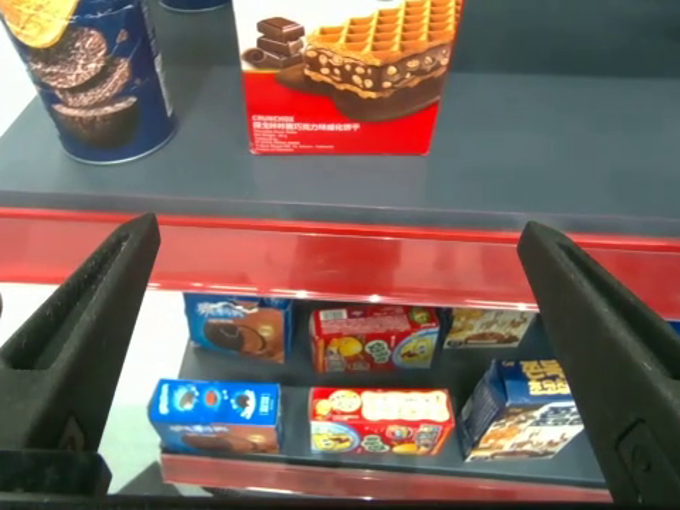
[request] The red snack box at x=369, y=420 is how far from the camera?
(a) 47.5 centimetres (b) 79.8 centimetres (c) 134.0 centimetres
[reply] a
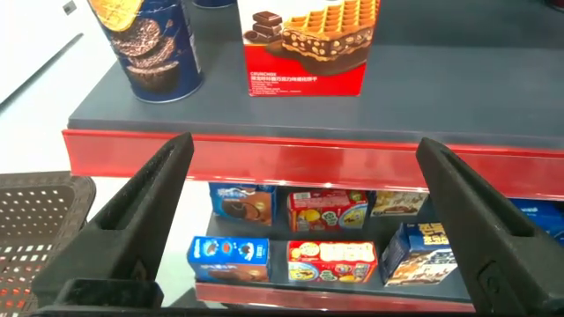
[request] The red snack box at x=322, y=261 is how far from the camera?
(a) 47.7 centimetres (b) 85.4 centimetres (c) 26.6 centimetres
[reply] a
